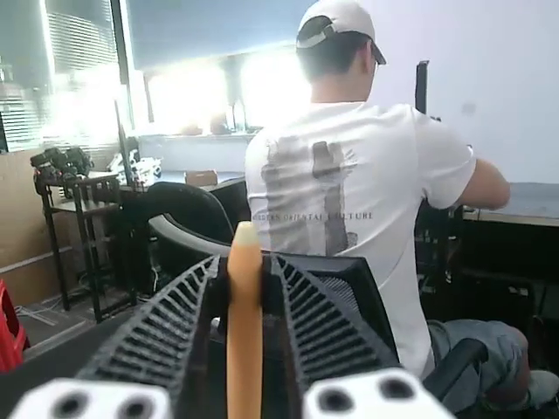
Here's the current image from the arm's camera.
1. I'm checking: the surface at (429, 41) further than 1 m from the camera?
yes
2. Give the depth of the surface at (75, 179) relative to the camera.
about 2.16 m
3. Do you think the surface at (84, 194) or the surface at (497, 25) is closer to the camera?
the surface at (497, 25)
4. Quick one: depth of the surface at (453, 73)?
about 1.69 m
